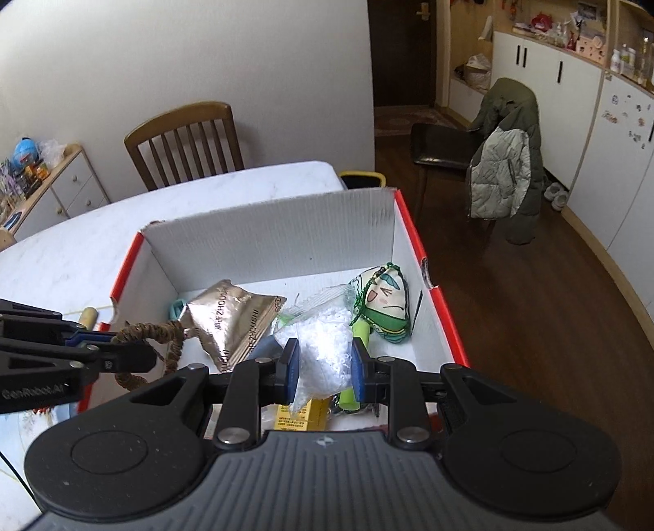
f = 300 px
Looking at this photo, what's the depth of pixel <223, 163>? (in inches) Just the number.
41.7
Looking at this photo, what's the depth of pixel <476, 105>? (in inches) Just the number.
79.1
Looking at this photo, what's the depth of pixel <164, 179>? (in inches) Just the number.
42.1
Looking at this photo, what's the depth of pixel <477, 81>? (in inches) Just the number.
74.4
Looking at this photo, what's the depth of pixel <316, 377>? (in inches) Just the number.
5.2
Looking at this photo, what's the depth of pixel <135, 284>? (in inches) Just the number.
10.5
